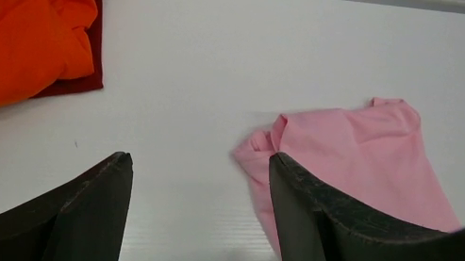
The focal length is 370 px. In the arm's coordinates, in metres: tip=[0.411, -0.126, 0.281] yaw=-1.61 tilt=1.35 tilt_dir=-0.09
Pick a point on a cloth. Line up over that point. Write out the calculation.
Cloth: pixel (4, 8)
Spot straight below the gripper: (160, 241)
Gap right in the image ≈ -0.185 m
Gap up in the image ≈ 0.227 m
Image right, in the arm's axes = (cos(yaw), sin(yaw)) = (cos(-1.61), sin(-1.61)) = (-0.039, -0.999)
Image up, in the arm's axes = (-sin(yaw), cos(yaw)) = (0.999, -0.039)
Move = gap right × image right + gap up × image up = -0.185 × (-0.039, -0.999) + 0.227 × (0.999, -0.039) = (0.234, 0.176) m
Goal = tip + move = (0.411, -0.126) + (0.234, 0.176) = (0.645, 0.050) m
Distance to move = √(0.234² + 0.176²) = 0.293 m
Lined up before the move (within 0.02 m)? 0.293 ≥ 0.02, so no
